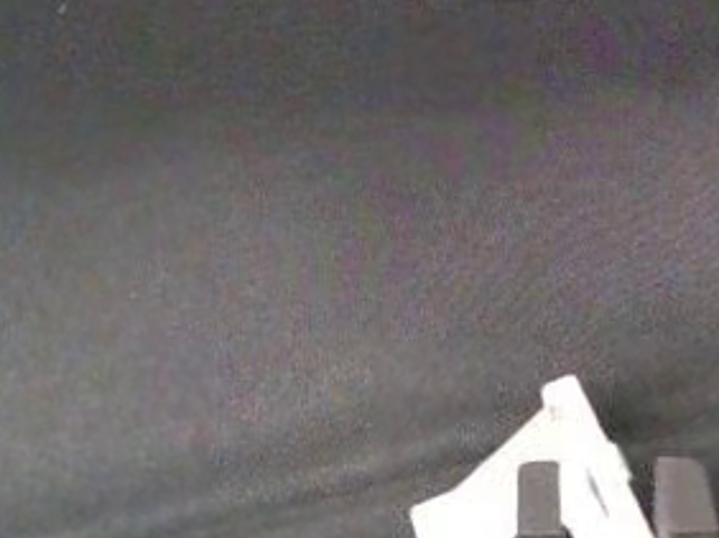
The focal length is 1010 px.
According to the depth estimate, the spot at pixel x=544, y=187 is 25.0 cm from the camera.
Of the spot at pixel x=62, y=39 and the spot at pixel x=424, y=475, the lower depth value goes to the spot at pixel x=424, y=475.
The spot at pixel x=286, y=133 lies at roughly 27.4 cm from the camera.
